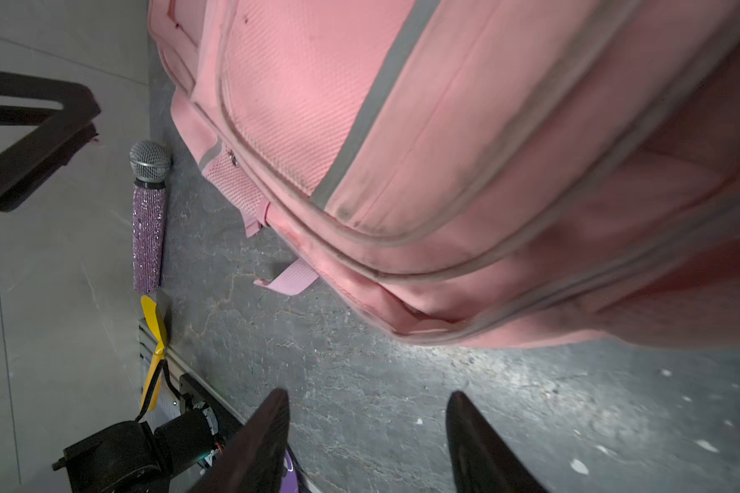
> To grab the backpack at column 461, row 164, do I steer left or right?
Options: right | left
right
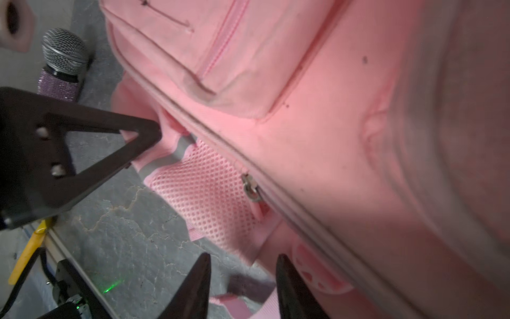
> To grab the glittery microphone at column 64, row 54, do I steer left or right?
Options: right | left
left
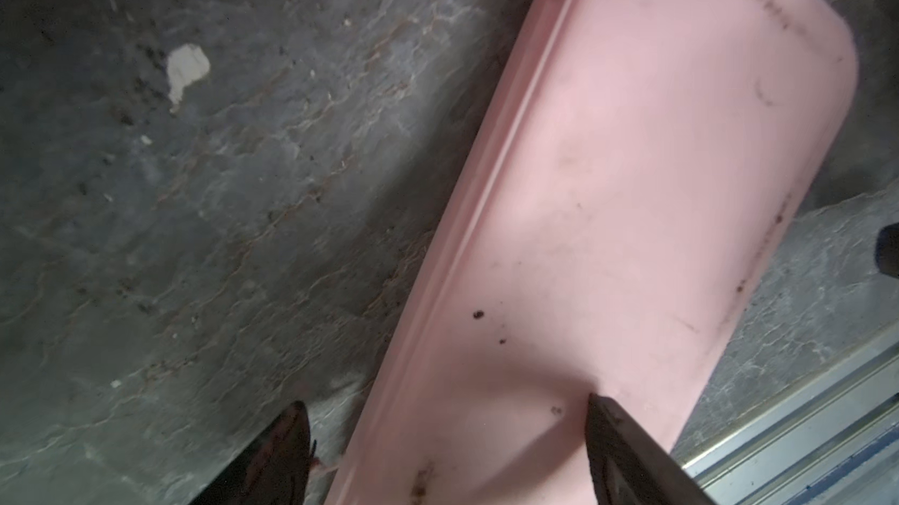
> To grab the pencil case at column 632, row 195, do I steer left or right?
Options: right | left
right
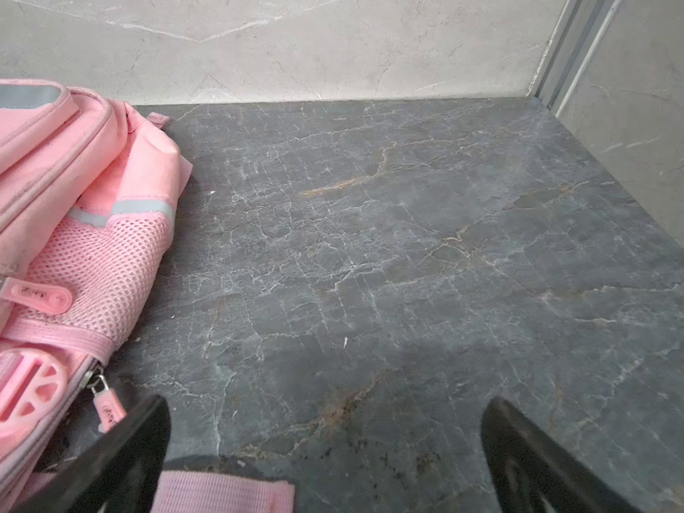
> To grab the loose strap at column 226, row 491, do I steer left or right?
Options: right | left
left
